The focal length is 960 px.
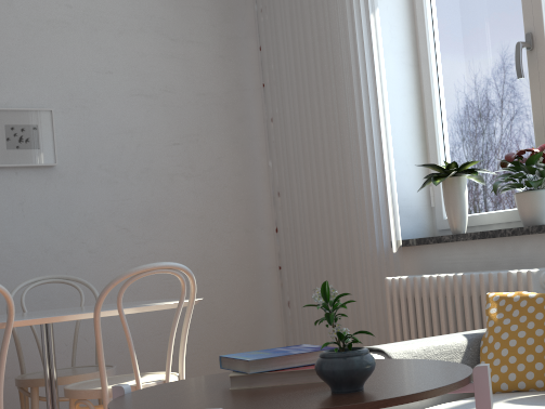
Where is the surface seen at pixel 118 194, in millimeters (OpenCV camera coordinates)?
(-761, -50, 4835)

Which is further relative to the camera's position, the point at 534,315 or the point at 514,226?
the point at 514,226

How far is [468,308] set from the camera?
3.56 metres

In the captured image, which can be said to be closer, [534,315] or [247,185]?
[534,315]

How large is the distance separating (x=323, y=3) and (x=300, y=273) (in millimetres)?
1339

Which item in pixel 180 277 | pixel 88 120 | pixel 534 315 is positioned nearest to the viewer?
pixel 534 315

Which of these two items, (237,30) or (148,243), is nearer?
(148,243)

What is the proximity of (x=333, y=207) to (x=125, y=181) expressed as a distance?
1.06m

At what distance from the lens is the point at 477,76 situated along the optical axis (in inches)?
164

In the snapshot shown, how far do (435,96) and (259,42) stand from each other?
1.31 m

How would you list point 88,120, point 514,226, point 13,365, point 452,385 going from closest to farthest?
1. point 452,385
2. point 514,226
3. point 13,365
4. point 88,120

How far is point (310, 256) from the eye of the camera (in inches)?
188

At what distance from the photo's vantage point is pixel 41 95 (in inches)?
185

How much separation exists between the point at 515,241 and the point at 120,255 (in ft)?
6.74

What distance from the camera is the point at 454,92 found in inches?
169

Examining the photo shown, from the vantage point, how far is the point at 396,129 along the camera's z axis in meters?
4.35

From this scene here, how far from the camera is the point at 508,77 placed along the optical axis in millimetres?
3985

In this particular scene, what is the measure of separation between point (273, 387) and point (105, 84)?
11.4 feet

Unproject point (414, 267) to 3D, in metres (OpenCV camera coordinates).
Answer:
(0.62, 0.28, 4.18)

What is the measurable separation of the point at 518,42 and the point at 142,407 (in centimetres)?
272

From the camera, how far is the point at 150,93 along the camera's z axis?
16.3ft

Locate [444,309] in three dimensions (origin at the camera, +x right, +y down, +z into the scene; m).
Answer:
(0.67, 0.41, 3.69)

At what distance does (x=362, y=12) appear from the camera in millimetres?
4288
